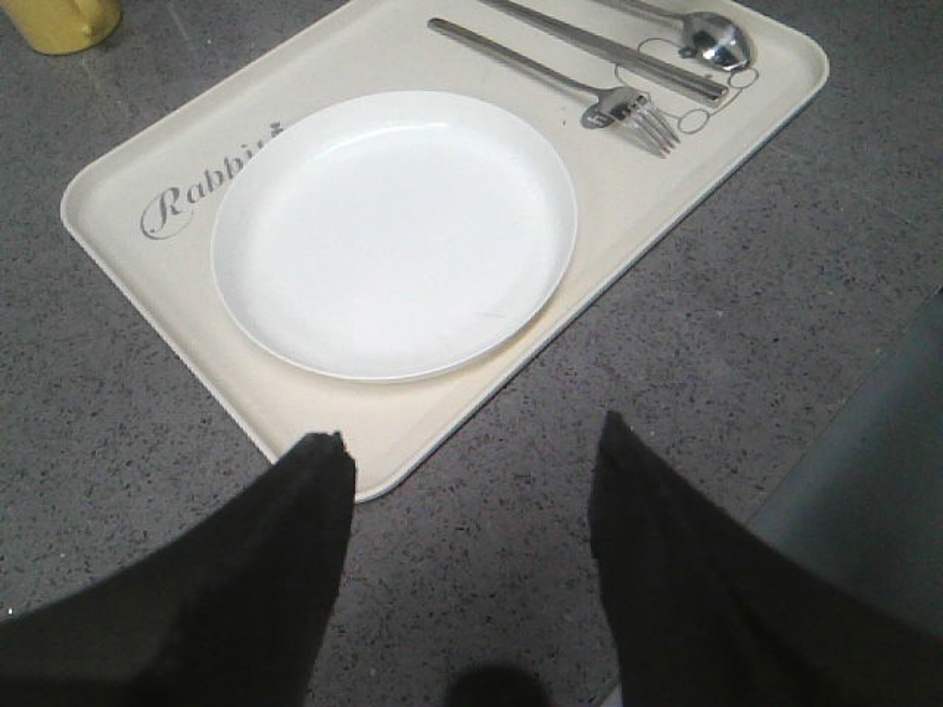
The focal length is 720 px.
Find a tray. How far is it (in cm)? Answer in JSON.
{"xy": [139, 206], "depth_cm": 40.9}
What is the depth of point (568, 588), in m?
0.28
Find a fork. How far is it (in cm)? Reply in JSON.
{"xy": [624, 103], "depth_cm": 41.9}
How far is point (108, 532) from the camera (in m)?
0.31
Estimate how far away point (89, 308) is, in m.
0.38
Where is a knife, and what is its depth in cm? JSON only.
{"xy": [679, 80], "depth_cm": 42.3}
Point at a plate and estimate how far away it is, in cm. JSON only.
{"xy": [394, 236], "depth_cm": 37.8}
